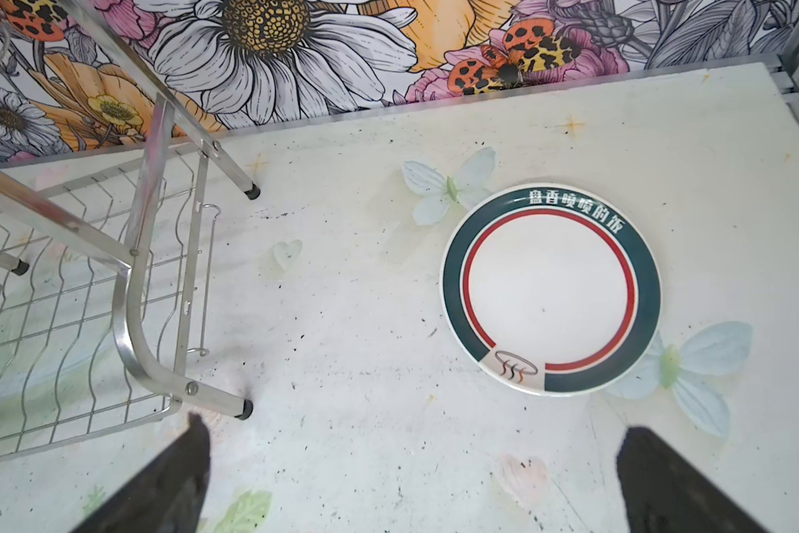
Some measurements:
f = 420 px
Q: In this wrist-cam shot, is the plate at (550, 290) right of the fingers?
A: yes
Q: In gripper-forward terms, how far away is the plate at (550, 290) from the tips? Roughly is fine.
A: I'd say 24 centimeters.
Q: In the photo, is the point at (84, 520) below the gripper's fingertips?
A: Yes.
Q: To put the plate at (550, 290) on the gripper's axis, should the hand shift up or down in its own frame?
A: It's down in the gripper's frame.
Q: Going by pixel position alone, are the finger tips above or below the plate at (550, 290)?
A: In the image, the finger tips are below the plate at (550, 290).
